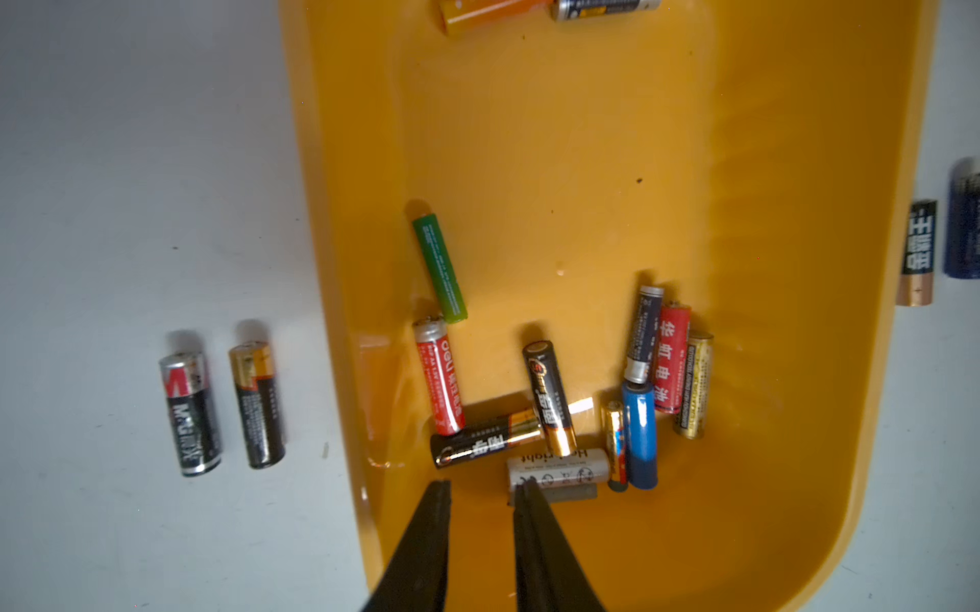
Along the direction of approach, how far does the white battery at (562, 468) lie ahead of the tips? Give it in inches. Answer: 1.8 in
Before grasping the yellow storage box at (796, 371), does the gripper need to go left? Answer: No
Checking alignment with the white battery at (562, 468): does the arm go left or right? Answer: Right
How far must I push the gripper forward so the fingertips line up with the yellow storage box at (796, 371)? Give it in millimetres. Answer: 43 mm
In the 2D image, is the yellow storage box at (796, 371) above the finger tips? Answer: Yes
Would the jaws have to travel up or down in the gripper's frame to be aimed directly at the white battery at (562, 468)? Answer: Down
